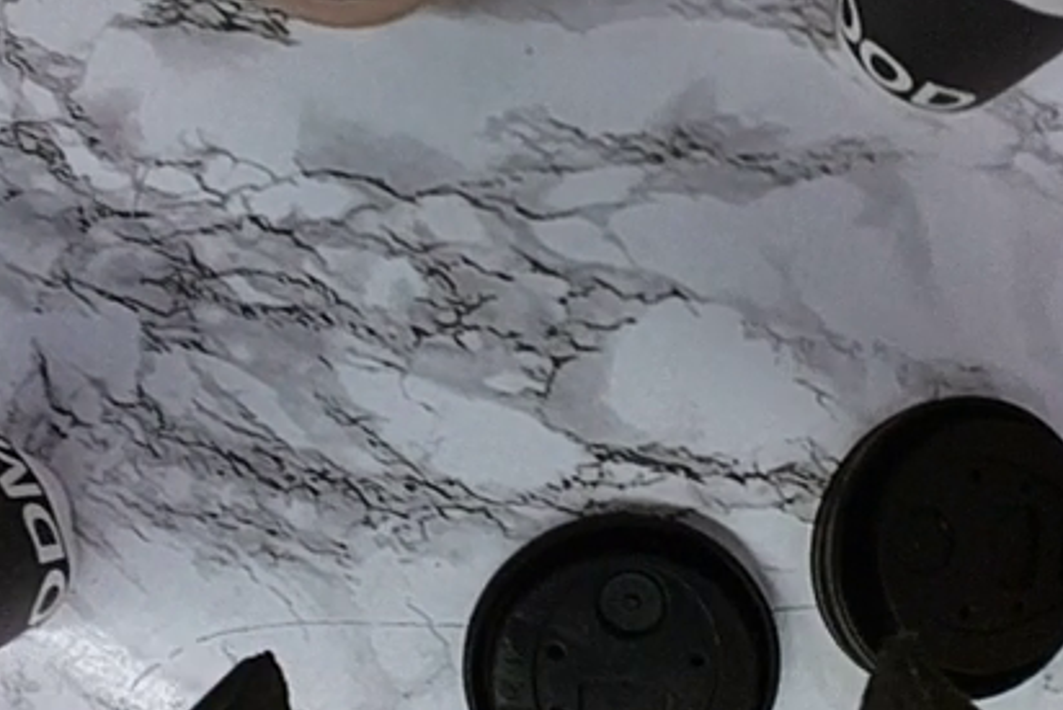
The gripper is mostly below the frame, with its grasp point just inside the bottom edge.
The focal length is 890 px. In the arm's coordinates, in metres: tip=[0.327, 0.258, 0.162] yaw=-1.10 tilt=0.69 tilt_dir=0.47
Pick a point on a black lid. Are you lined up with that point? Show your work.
Black lid: pixel (623, 654)
Spot straight below the gripper: (572, 573)
Error right in the image ≈ 0.013 m
Error up in the image ≈ -0.023 m
Image right, in the arm's axes = (cos(yaw), sin(yaw)) = (cos(-1.10), sin(-1.10)) = (0.454, -0.891)
Image up, in the arm's axes = (-sin(yaw), cos(yaw)) = (0.891, 0.454)
Move = error right × image right + error up × image up = 0.013 × (0.454, -0.891) + (-0.023) × (0.891, 0.454) = (-0.015, -0.022) m
Goal = tip + move = (0.327, 0.258) + (-0.015, -0.022) = (0.312, 0.236) m
Length of the move = √((-0.015)² + (-0.022)²) = 0.027 m
Lined up (within 0.02 m)? 0.027 ≥ 0.02, so no
